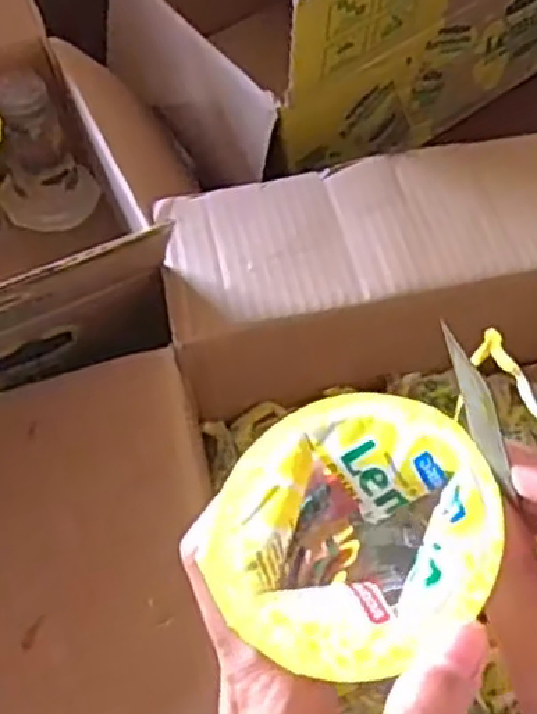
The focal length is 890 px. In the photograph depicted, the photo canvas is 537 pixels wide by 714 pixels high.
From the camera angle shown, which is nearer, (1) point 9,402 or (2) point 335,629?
(2) point 335,629

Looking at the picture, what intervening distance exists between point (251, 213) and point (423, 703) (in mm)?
402

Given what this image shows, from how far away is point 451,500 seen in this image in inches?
9.07

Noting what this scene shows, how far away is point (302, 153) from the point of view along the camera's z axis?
0.652 m

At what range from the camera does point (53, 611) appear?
463 millimetres

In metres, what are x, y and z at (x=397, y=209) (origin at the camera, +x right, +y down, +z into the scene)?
(0.081, -0.094, 0.554)

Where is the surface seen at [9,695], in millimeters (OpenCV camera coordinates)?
(-119, 156, 444)

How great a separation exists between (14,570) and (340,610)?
0.288 metres

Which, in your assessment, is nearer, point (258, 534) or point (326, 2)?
point (258, 534)

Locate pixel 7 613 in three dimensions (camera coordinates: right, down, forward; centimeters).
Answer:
(-12.5, 12.3, 45.8)

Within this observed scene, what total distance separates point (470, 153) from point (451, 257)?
9.7 centimetres

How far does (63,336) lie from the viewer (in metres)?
0.565

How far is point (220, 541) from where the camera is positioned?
0.773 feet

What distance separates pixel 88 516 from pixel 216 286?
0.145m

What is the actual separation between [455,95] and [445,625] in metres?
0.592

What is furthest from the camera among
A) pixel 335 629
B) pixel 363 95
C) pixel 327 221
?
pixel 363 95

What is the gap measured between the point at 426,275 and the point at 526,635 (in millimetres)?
325

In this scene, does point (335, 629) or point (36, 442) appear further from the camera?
point (36, 442)

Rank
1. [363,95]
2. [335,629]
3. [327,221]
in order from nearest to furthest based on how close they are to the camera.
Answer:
1. [335,629]
2. [327,221]
3. [363,95]

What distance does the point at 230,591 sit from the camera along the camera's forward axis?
0.229 m

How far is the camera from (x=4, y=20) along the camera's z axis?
661mm

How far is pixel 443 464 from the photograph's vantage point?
0.770 feet

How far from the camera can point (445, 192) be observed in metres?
0.557
